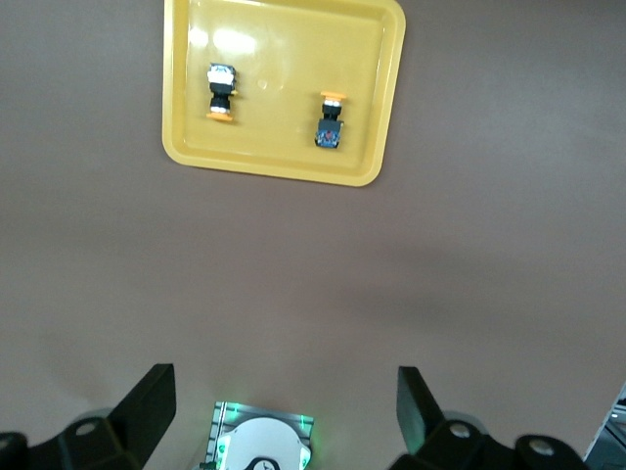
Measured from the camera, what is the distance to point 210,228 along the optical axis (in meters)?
0.633

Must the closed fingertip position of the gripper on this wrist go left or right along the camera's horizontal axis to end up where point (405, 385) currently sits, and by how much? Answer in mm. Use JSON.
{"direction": "right", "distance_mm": 43}

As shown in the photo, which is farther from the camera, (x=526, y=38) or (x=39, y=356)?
(x=39, y=356)

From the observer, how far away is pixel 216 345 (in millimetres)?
696

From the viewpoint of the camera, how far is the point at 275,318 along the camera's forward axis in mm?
683

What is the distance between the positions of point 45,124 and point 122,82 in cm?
14.1

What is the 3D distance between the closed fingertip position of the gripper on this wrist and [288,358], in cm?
57.0

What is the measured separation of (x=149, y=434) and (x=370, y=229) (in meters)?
0.539

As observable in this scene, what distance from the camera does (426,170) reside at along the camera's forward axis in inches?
24.09

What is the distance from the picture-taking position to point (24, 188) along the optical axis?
608mm

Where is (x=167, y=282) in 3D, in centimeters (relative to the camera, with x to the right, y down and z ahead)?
(-25.8, 8.0, 65.9)

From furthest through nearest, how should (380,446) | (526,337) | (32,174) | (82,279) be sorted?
(380,446) → (526,337) → (82,279) → (32,174)

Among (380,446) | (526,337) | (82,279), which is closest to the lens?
(82,279)

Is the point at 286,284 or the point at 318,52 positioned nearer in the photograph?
the point at 318,52

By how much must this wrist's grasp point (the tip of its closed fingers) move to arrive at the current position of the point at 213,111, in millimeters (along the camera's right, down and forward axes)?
(-137, -242, 385)

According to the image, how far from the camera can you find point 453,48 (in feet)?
1.841

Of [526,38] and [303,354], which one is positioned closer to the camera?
[526,38]

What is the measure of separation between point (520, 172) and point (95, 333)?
79.2 cm

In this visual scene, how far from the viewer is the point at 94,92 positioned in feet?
1.869

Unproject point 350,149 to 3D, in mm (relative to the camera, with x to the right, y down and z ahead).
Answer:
(56, -139, 603)

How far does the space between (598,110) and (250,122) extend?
1.787 ft

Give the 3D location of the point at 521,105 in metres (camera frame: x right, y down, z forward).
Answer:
(0.322, -0.205, 0.585)

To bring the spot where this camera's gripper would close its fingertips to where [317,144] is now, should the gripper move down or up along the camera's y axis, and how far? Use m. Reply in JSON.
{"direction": "up", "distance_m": 0.199}

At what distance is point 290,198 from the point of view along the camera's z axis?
621 mm

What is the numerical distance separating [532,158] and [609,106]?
0.136 meters

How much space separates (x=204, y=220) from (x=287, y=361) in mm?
302

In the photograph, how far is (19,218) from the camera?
0.622m
